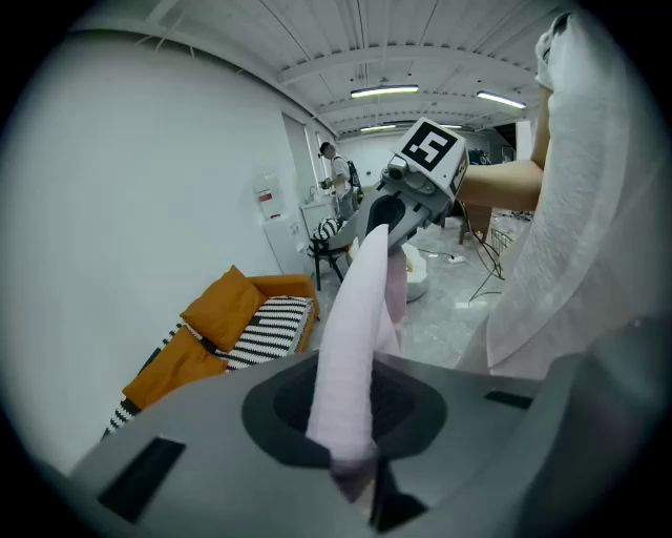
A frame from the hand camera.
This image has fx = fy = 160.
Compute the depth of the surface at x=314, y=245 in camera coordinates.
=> I'd estimate 149.7 centimeters.
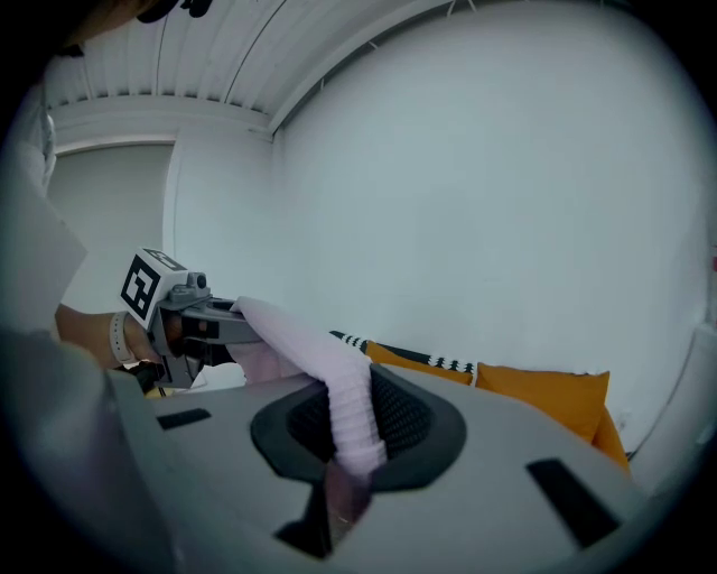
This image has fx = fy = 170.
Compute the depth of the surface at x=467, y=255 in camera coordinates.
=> I'd estimate 62.6 centimeters.
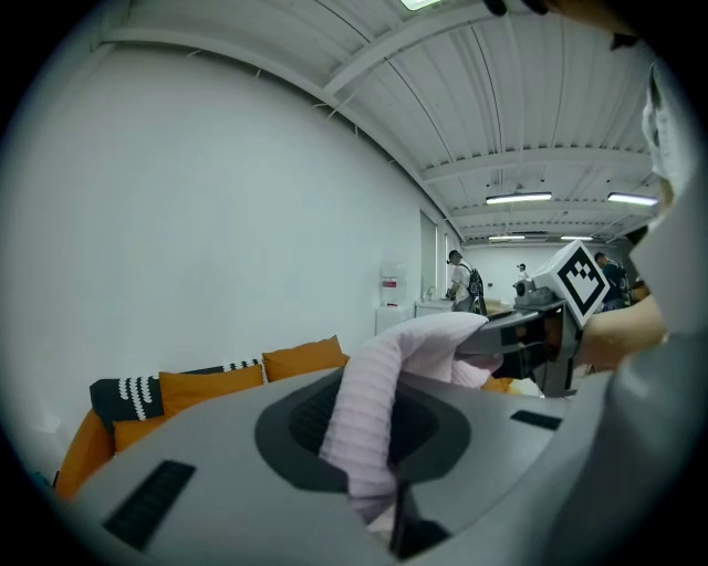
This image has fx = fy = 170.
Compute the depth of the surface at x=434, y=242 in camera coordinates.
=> I'd estimate 373.6 centimeters.
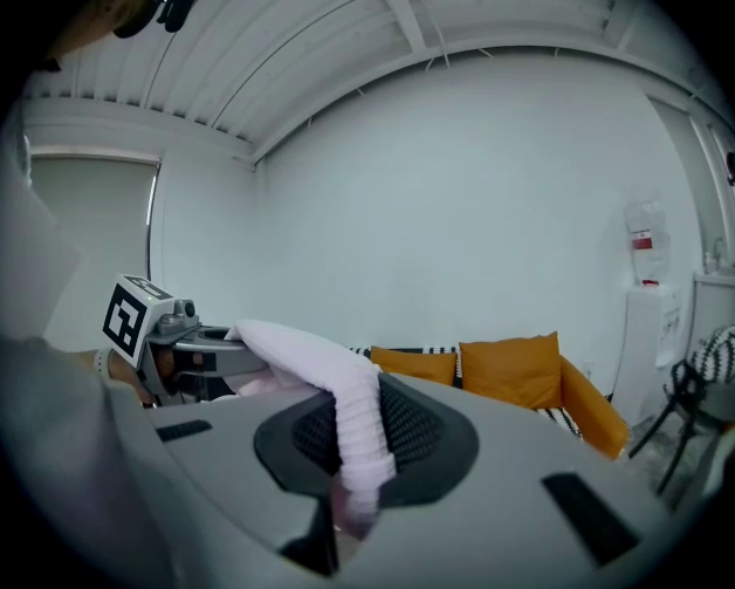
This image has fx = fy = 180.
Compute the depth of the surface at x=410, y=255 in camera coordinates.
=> I'd estimate 106.7 centimeters.
